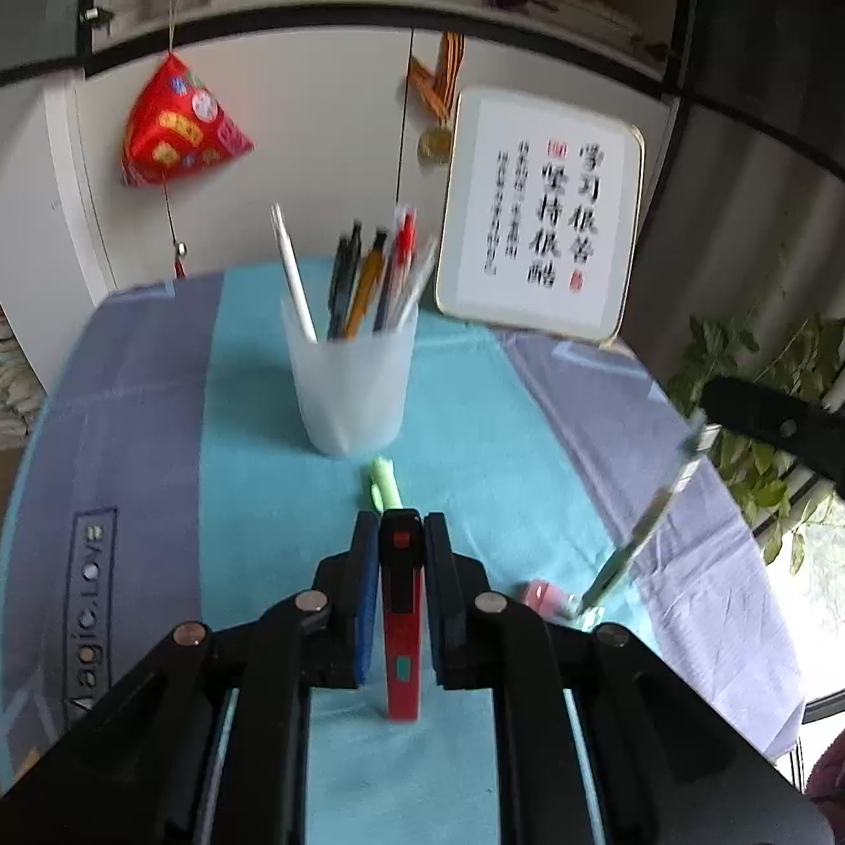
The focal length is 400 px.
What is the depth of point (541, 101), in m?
0.27
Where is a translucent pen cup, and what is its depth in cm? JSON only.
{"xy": [351, 385], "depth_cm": 21.0}
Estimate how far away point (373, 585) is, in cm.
9.4
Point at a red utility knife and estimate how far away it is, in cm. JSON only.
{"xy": [402, 541], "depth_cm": 11.3}
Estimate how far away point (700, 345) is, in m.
0.48
